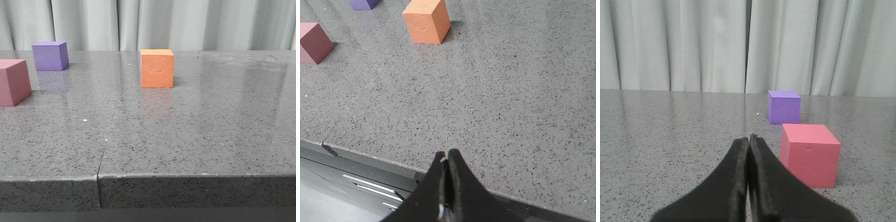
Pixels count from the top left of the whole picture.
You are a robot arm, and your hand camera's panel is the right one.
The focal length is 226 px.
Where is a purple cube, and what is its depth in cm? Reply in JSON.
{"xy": [784, 106], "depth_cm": 46.7}
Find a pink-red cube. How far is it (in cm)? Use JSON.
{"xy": [809, 154], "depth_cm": 26.7}
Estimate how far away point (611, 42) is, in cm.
68.4
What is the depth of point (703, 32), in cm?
69.7
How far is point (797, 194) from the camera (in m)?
0.07
